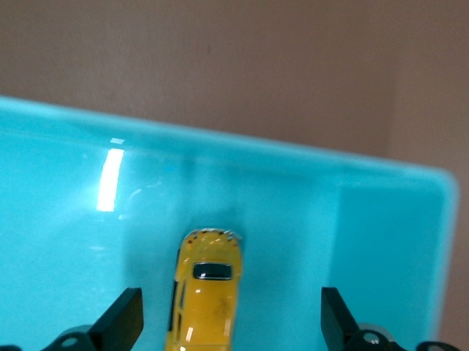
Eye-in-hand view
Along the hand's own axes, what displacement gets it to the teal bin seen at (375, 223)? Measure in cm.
Right by 9.8cm, up by 2.6cm and forward by 5.4cm.

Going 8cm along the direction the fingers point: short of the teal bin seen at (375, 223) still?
Nope.

